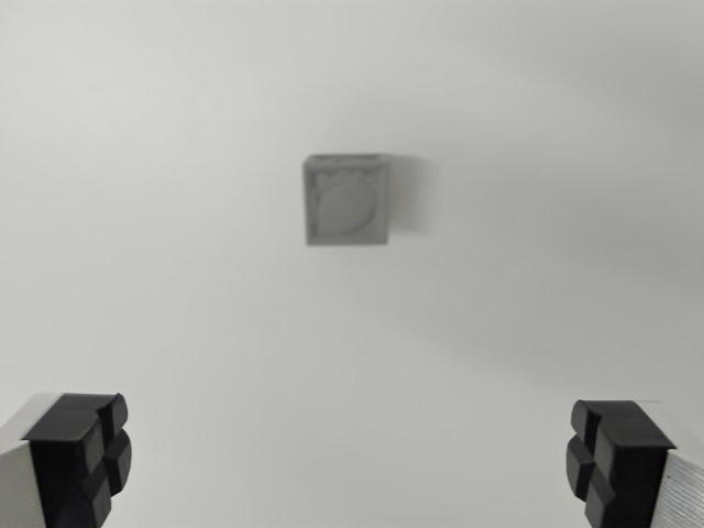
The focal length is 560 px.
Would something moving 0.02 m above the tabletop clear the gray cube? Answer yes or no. No
